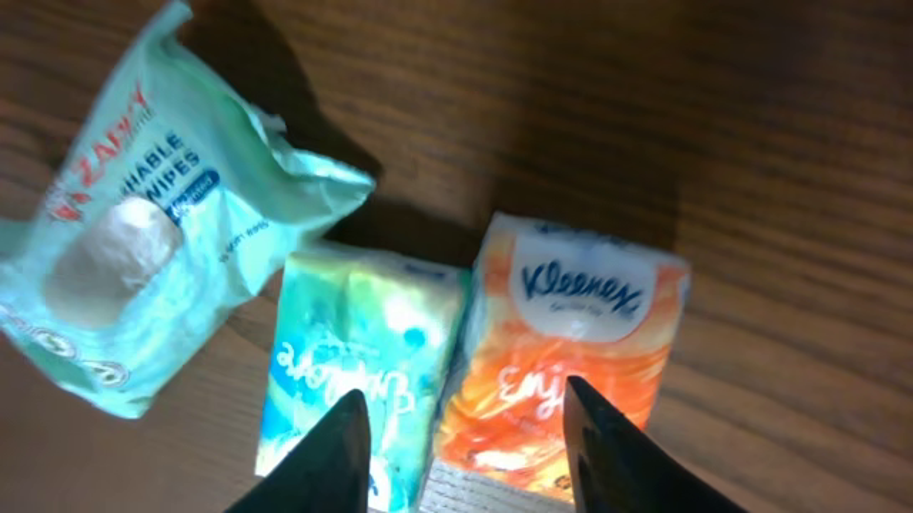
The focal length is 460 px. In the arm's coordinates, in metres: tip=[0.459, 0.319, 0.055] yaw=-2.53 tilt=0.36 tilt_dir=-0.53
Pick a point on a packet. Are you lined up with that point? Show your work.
Packet: pixel (189, 198)
Where the gripper would land: (469, 371)
Gap right in the image ≈ -0.073 m
Gap up in the image ≈ 0.046 m
Image right, in the arm's axes = (cos(yaw), sin(yaw)) = (cos(-2.53), sin(-2.53)) = (-0.819, -0.574)
Image up, in the arm's axes = (-sin(yaw), cos(yaw)) = (0.574, -0.819)
Move = gap right × image right + gap up × image up = -0.073 × (-0.819, -0.574) + 0.046 × (0.574, -0.819) = (0.086, 0.004) m
New position = tip + move = (0.459, 0.319) + (0.086, 0.004) = (0.545, 0.323) m
Length of the move = √(0.086² + 0.004²) = 0.086 m
Lined up (within 0.02 m)? 0.086 ≥ 0.02, so no
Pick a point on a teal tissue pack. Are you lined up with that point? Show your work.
Teal tissue pack: pixel (368, 301)
Where the gripper would land: (469, 371)
Gap right in the image ≈ -0.028 m
Gap up in the image ≈ 0.018 m
Image right, in the arm's axes = (cos(yaw), sin(yaw)) = (cos(-2.53), sin(-2.53)) = (-0.819, -0.574)
Image up, in the arm's axes = (-sin(yaw), cos(yaw)) = (0.574, -0.819)
Move = gap right × image right + gap up × image up = -0.028 × (-0.819, -0.574) + 0.018 × (0.574, -0.819) = (0.033, 0.001) m
New position = tip + move = (0.459, 0.319) + (0.033, 0.001) = (0.492, 0.320) m
Length of the move = √(0.033² + 0.001²) = 0.033 m
Lined up (within 0.02 m)? 0.033 ≥ 0.02, so no
